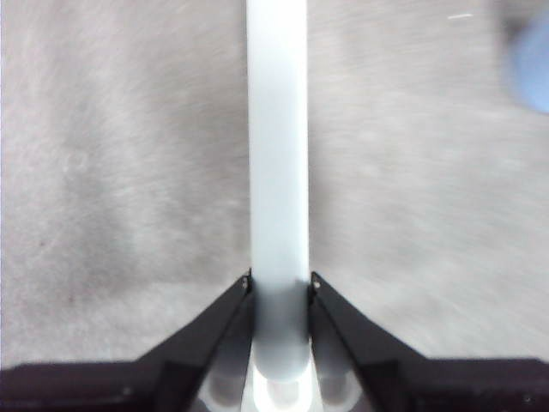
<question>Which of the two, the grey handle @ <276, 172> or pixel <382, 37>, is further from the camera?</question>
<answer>pixel <382, 37></answer>
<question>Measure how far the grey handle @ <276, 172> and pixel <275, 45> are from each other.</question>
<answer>0.037 m</answer>
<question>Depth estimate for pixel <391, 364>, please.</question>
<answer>0.061 m</answer>
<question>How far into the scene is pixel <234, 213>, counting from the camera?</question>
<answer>0.219 m</answer>
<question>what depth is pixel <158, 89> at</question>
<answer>0.230 m</answer>
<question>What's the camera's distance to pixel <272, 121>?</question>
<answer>0.116 m</answer>
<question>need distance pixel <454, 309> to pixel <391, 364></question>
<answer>0.182 m</answer>
